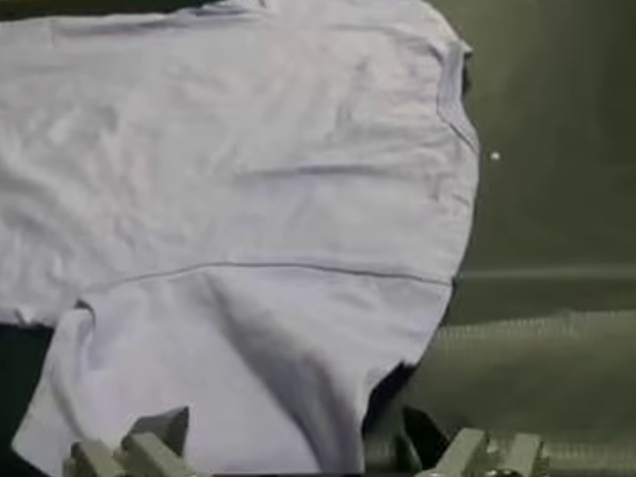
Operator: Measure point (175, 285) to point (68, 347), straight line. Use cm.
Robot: 6.0 centimeters
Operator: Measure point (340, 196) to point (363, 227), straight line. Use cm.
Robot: 3.2 centimeters
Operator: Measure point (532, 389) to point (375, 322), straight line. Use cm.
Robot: 7.4 centimeters
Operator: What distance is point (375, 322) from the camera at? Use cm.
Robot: 27.9 centimeters
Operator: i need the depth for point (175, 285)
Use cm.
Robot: 29.2 centimeters
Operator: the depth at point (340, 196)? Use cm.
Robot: 35.8 centimeters
